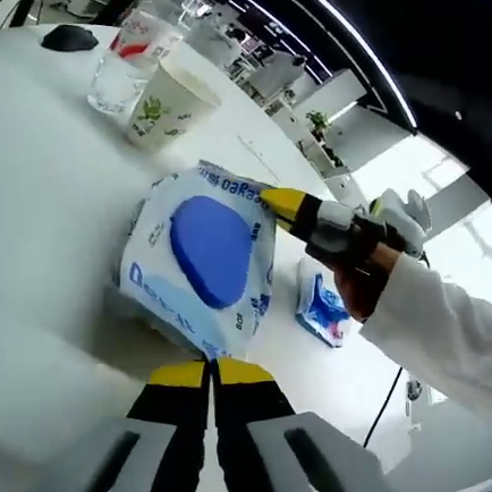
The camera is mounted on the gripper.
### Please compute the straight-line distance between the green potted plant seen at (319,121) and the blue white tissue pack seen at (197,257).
I'd say 382.6 cm.

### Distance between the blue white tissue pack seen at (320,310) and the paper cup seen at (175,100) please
My estimate is 31.2 cm.

